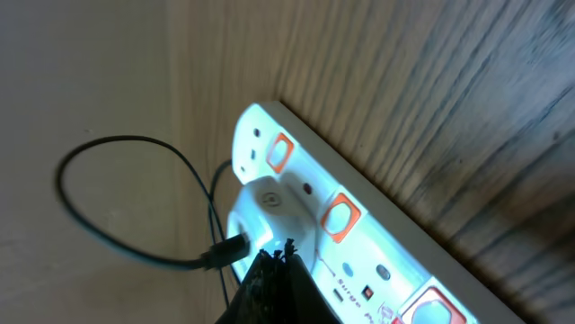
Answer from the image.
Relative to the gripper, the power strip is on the right.
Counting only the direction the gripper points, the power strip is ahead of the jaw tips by 20mm.
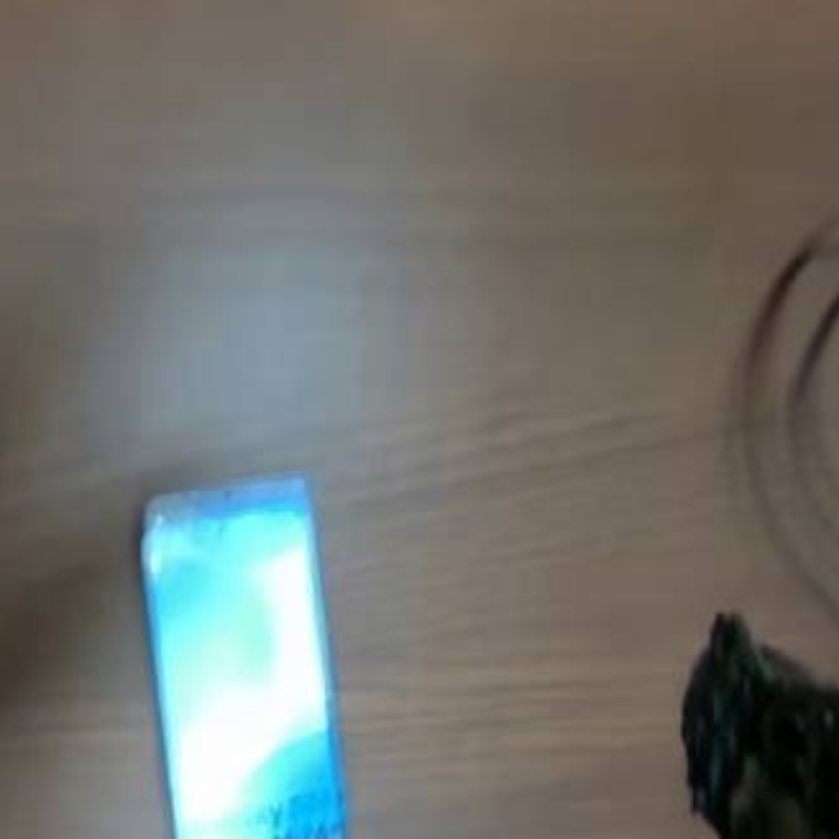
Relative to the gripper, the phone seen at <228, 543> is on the left.
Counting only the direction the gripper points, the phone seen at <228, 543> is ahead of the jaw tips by 219mm.
